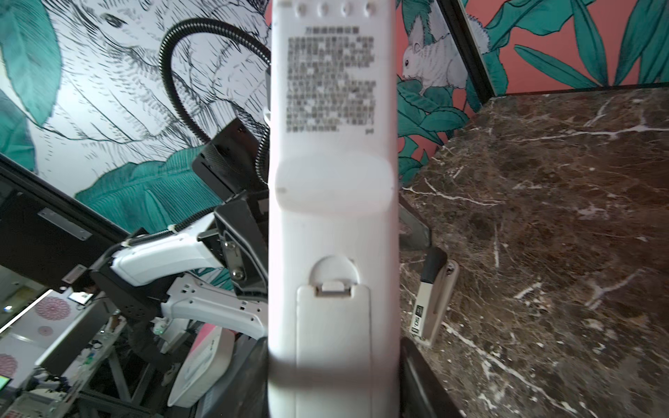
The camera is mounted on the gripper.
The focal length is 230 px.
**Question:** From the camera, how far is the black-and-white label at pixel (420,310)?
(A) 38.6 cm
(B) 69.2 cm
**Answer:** (A) 38.6 cm

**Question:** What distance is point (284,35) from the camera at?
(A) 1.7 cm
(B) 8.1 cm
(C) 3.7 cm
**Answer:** (B) 8.1 cm

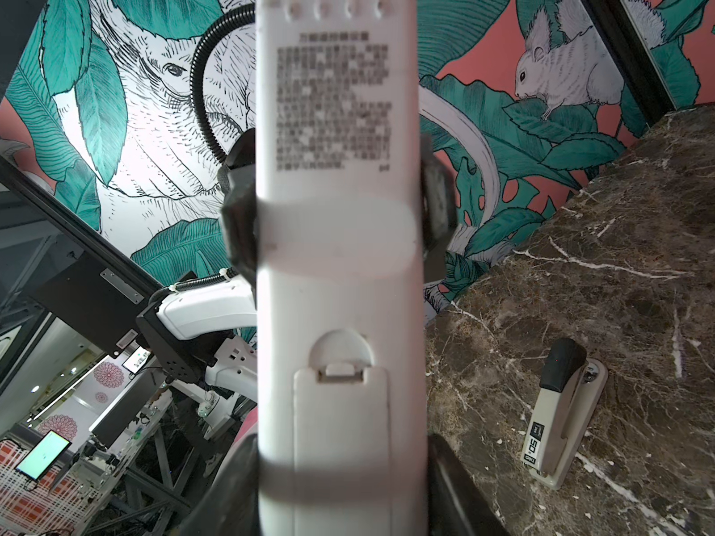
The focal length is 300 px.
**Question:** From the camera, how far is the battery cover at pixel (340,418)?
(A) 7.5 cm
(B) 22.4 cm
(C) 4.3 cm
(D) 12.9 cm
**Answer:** (A) 7.5 cm

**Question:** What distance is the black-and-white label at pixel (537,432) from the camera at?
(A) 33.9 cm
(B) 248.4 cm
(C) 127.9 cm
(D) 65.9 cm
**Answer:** (A) 33.9 cm

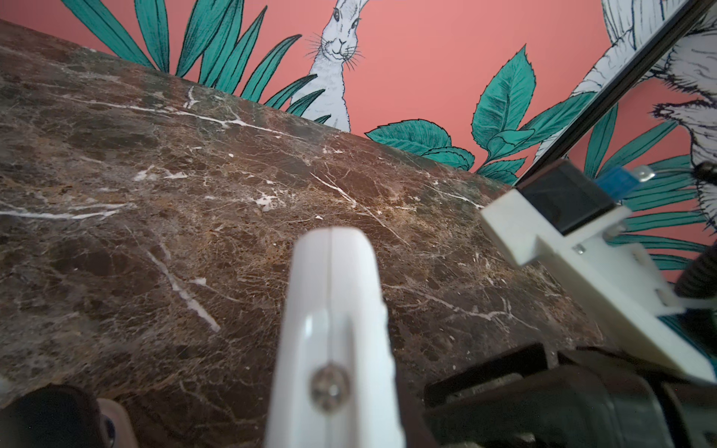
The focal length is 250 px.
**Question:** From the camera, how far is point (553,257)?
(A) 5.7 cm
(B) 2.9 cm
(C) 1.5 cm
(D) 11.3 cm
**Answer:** (D) 11.3 cm

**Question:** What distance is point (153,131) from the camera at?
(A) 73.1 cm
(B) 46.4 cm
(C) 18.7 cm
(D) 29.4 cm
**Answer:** (D) 29.4 cm

